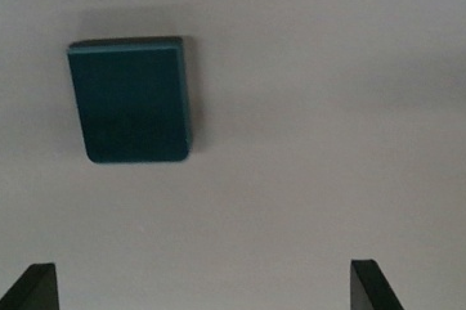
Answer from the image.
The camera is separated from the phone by 315 millimetres.
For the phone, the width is 72 millimetres.
